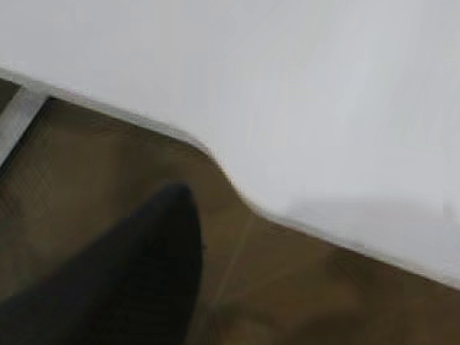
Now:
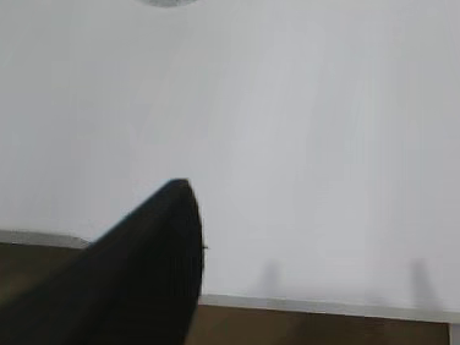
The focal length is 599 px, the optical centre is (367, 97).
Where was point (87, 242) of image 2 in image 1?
[201, 143]
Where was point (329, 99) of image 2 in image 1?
out of view
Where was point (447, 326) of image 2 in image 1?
out of view
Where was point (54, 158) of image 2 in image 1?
[182, 52]
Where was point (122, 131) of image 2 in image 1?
[250, 38]
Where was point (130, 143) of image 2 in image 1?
[255, 53]
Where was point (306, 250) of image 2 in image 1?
[410, 204]
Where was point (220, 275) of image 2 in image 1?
[321, 208]
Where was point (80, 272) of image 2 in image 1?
on the gripper
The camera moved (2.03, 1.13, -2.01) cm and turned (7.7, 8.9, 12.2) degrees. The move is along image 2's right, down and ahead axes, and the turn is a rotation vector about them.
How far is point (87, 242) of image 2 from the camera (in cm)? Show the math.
Match in image 1: (201, 143)
Lens distortion: small
Corrected for the turn = (201, 143) rotated by (-7.7, -8.9, -12.2) degrees = (114, 278)
Parallax in y = 278 - 242 = 36 px
Pixels from centre = 278 - 97 = 181 px
Depth = (focal length · move down - pixels from centre · move ahead) / parallax = (599 · 1.13 - 181 · (-2.01)) / 36 = (676.87 - (-363.81)) / 36 = 1040.68 / 36 = 28.9 cm
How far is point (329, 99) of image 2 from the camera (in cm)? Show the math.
Match in image 1: out of view, so can't triangulate
Depth by eye ≈ 33.6 cm
